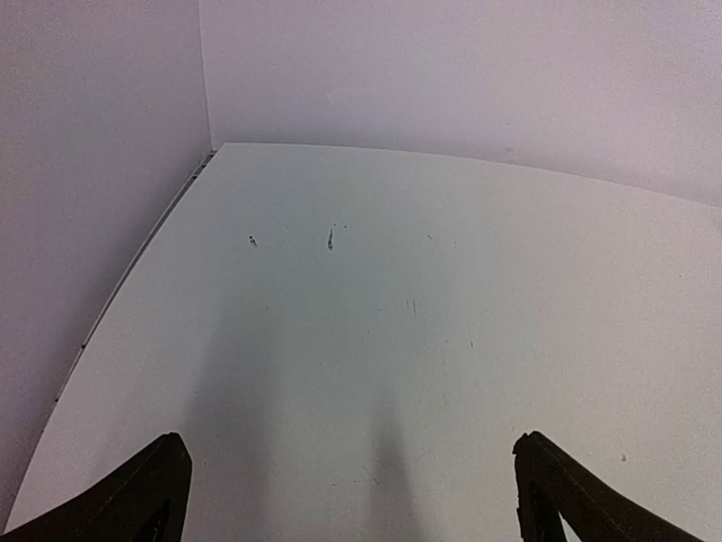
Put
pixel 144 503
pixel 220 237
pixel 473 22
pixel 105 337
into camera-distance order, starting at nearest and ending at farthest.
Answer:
pixel 144 503, pixel 105 337, pixel 220 237, pixel 473 22

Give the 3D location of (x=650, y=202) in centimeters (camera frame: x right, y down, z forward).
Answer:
(41.2, -8.5, 41.3)

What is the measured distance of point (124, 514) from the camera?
0.060 m

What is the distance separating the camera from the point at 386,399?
0.205 metres

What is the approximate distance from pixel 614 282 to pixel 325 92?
373 millimetres

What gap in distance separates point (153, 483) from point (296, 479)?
109 mm

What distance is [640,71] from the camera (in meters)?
0.362

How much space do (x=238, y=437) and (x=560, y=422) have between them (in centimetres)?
18.2

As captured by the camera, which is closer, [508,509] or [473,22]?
[508,509]

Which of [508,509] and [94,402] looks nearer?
[508,509]

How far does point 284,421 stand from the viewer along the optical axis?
7.53 inches

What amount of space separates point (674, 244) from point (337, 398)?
421mm

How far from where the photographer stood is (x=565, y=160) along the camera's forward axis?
46.4 cm

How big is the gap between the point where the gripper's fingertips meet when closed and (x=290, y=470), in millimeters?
96

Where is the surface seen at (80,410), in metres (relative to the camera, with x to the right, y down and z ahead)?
(-0.162, 0.087, 0.180)

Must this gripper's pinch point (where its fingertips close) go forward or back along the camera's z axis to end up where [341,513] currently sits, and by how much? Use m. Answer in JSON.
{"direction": "forward", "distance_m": 0.062}

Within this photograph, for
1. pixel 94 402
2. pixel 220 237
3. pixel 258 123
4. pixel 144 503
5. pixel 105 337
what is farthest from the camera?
pixel 258 123

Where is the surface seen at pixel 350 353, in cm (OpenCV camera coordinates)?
(0.0, 5.4, 22.8)

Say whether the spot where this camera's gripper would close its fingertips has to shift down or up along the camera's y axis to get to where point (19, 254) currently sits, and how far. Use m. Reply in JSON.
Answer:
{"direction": "up", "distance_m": 0.059}

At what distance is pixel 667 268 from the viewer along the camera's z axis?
1.003ft

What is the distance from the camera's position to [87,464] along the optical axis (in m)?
0.155

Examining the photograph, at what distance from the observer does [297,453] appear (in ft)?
0.582

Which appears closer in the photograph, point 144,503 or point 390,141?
point 144,503

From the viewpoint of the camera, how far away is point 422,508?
0.157 meters

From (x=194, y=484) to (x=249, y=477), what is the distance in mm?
29

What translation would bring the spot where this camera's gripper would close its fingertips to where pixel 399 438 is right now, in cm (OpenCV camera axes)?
(2.6, 3.8, 9.3)

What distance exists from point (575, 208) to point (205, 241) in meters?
0.384
